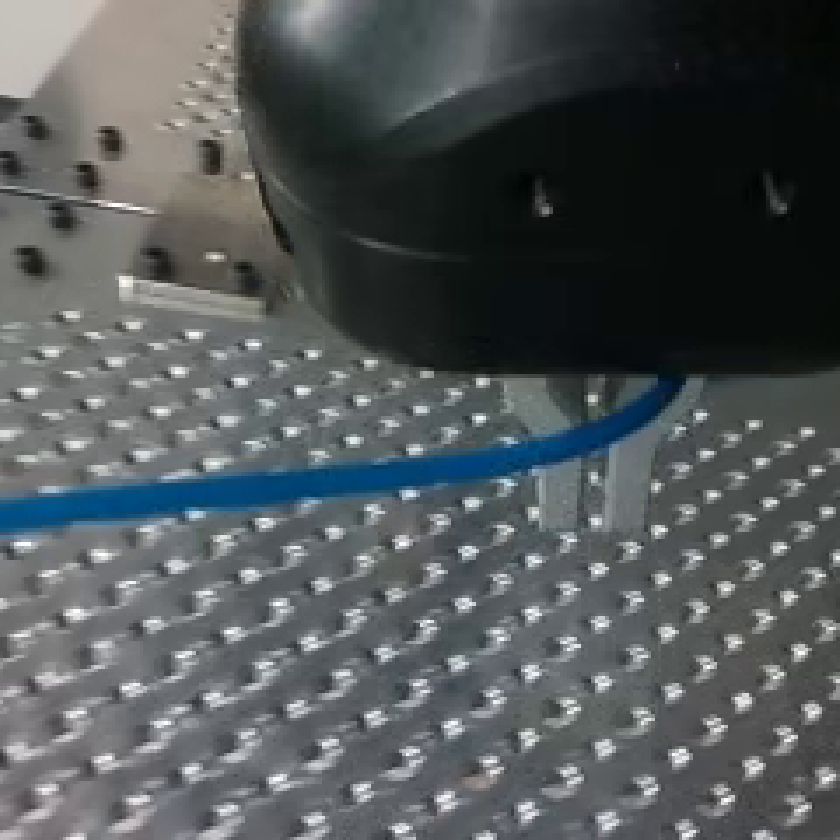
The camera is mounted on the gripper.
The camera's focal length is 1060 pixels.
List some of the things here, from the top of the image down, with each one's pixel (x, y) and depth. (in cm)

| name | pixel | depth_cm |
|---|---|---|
| black bolt | [211, 152] | 43.4 |
| metal bracket | [211, 250] | 39.1 |
| black bolt | [29, 260] | 37.2 |
| black bolt | [155, 260] | 37.6 |

